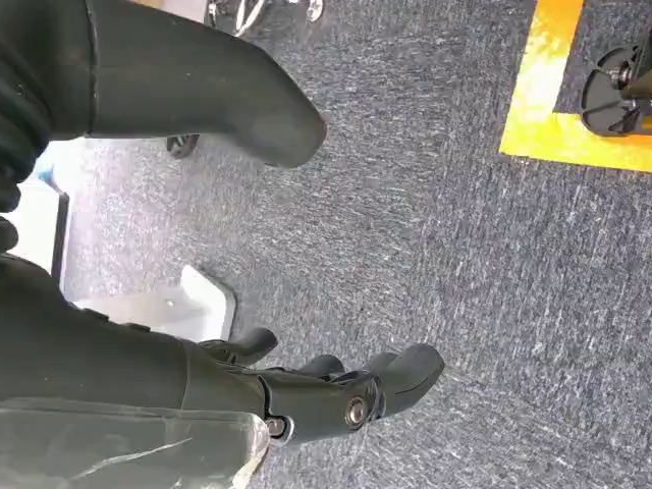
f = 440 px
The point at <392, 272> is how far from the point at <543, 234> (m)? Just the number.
0.249
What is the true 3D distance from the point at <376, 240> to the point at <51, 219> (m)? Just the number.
2.213
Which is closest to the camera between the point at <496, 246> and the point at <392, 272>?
point at <496, 246>
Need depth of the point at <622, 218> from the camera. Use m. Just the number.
0.492
